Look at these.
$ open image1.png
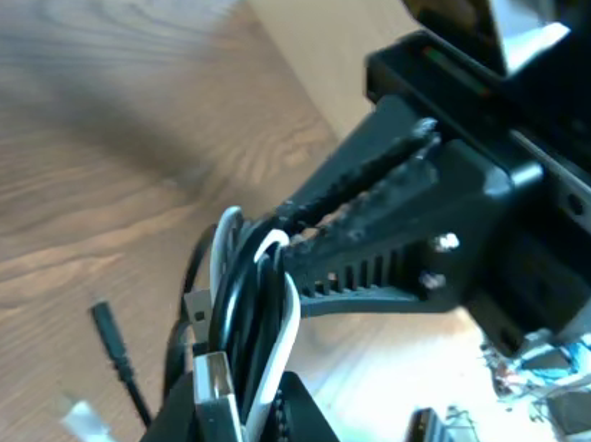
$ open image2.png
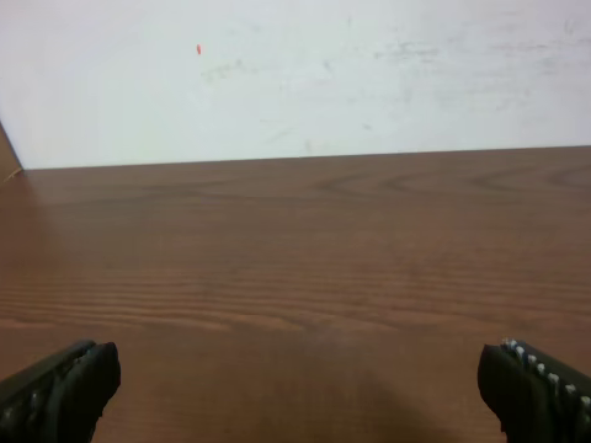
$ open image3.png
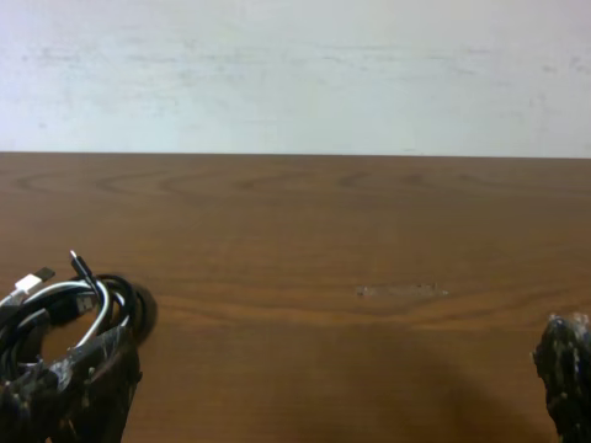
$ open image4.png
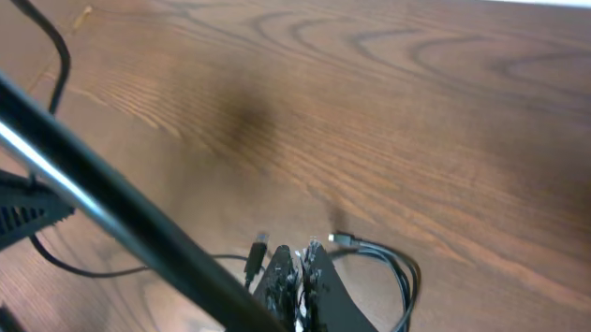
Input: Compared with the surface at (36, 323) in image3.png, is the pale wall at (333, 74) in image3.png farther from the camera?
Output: Yes.
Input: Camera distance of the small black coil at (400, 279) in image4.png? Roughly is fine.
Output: 33 cm.
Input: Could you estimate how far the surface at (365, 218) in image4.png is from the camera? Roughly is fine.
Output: 37 cm.
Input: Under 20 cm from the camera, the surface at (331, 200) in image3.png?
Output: No.
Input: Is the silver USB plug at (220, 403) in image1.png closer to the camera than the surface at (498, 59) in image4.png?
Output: Yes.
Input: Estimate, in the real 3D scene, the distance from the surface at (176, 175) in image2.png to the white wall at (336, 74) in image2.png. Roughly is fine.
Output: 28 cm.
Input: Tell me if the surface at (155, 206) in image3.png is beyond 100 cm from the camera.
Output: No.
